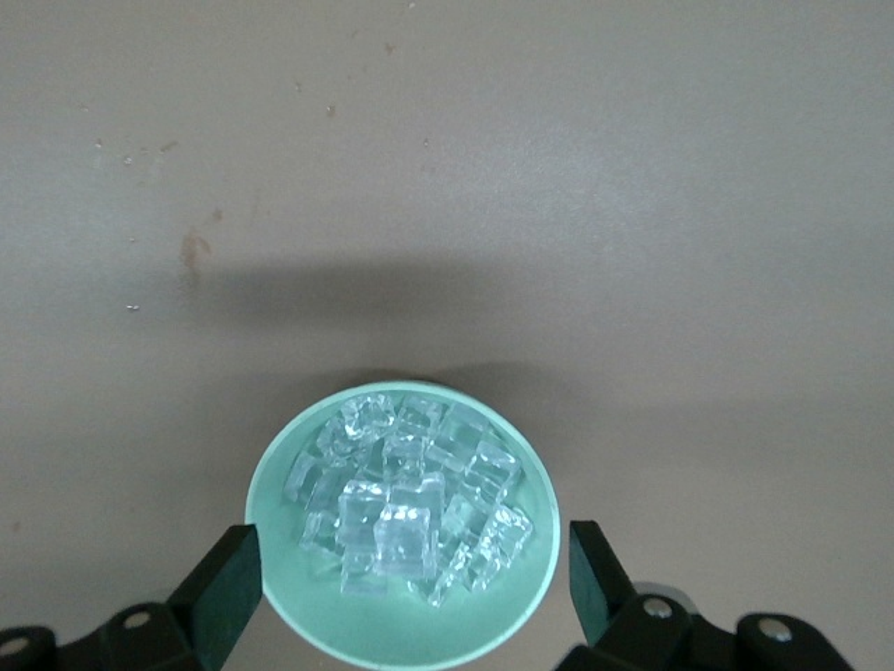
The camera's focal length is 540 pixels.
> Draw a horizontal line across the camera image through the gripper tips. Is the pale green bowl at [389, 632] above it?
no
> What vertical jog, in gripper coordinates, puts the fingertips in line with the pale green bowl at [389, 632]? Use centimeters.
9.0 cm down
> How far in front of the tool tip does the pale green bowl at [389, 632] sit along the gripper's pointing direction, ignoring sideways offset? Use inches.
3.2 in
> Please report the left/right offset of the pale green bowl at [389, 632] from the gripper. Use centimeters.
1.7 cm left
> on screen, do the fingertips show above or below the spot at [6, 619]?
above
